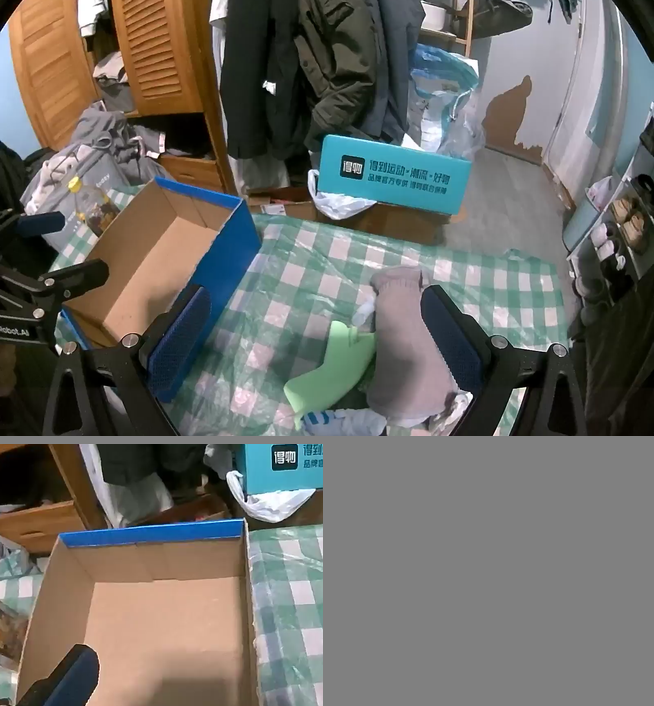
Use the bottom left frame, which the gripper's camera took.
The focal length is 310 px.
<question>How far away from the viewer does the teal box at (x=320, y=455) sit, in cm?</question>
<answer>That's 49.0 centimeters.</answer>
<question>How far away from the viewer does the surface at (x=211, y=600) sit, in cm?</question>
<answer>That's 38.9 centimeters.</answer>
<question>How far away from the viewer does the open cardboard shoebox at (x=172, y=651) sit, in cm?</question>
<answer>That's 36.8 centimeters.</answer>
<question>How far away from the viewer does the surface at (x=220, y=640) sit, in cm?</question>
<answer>That's 35.9 centimeters.</answer>
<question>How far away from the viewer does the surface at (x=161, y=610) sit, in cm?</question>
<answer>That's 40.1 centimeters.</answer>
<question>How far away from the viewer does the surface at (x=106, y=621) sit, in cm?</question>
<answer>That's 41.1 centimeters.</answer>
